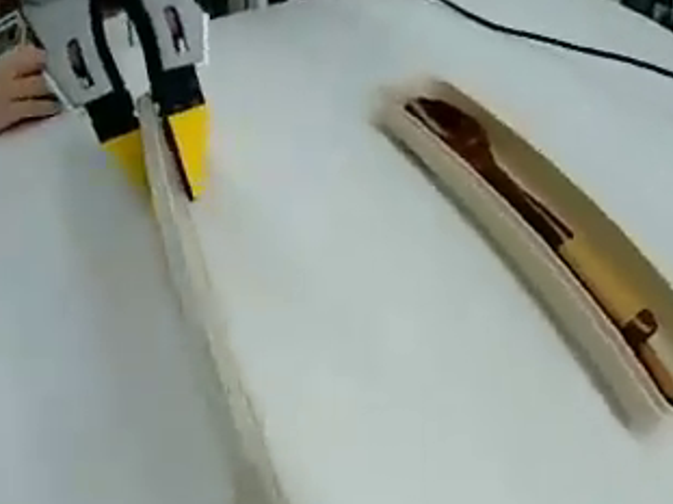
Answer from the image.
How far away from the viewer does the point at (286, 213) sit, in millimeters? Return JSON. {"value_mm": 218}
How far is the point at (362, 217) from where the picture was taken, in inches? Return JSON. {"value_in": 8.5}
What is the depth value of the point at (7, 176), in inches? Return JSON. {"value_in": 10.6}
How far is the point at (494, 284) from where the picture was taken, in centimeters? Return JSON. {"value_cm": 18.7}
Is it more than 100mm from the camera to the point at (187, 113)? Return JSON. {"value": true}
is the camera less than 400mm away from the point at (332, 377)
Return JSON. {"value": true}
